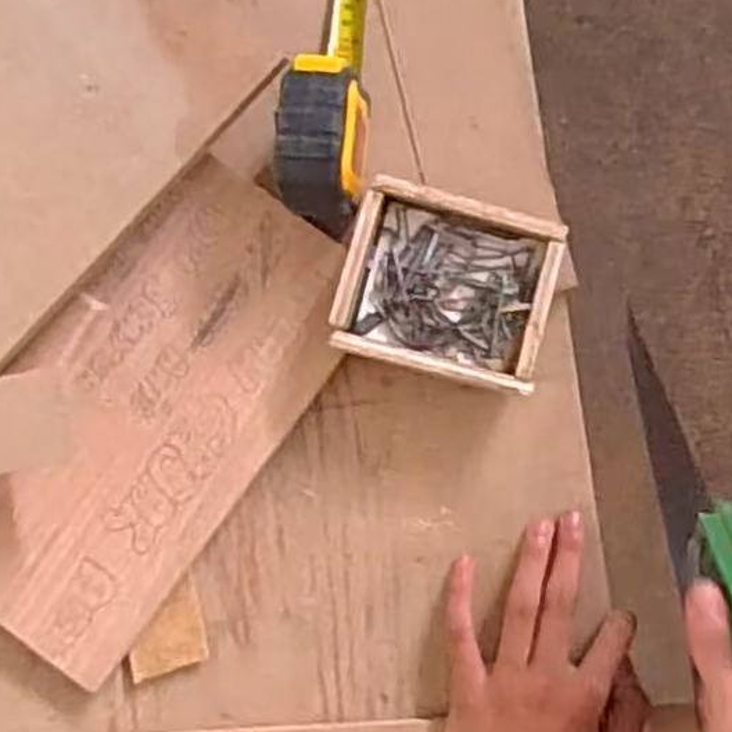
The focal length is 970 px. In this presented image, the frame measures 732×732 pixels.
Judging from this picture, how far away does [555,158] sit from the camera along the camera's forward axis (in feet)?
4.315

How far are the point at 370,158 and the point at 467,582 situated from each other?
9.59 inches

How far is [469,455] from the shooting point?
55.2 centimetres

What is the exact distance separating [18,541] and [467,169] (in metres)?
0.324

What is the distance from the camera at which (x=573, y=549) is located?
52.4cm

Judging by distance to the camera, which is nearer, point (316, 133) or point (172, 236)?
point (316, 133)

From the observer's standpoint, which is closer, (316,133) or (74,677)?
(316,133)

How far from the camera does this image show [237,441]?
55.1cm

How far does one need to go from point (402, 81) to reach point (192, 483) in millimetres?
258

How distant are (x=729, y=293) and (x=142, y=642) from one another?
955 millimetres

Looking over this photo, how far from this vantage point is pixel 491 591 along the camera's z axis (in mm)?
544

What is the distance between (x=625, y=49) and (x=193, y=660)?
1.069 m

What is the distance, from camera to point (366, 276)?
1.743 feet

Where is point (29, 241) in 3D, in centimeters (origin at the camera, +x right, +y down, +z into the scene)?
(-17.8, -6.7, 54.3)

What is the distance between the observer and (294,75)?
496 mm

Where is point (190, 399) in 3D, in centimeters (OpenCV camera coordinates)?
(-9.6, 1.9, 55.7)

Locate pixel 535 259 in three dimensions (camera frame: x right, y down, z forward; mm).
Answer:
(93, -58, 523)

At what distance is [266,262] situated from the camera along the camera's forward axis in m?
0.555

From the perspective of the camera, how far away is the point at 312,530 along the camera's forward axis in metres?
0.560

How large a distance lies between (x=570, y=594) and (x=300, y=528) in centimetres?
15.7
